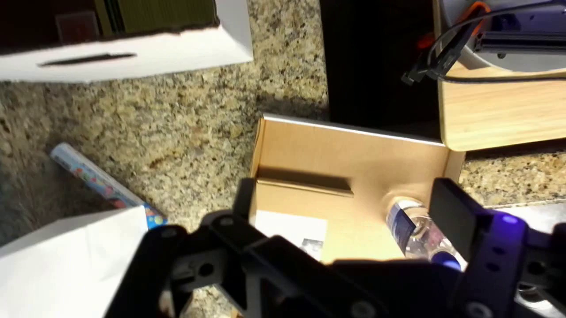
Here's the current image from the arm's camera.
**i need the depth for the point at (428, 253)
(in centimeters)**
43.4 cm or so.

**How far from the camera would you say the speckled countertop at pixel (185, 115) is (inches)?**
Somewhere near 21.3 in.

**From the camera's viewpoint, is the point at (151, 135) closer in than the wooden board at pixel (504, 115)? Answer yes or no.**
no

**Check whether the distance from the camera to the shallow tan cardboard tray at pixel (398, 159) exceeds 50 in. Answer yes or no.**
no

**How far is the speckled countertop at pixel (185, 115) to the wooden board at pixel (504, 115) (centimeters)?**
Roughly 48.7 cm in a straight line.

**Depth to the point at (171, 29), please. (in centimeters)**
Somewhere near 28.0 cm.

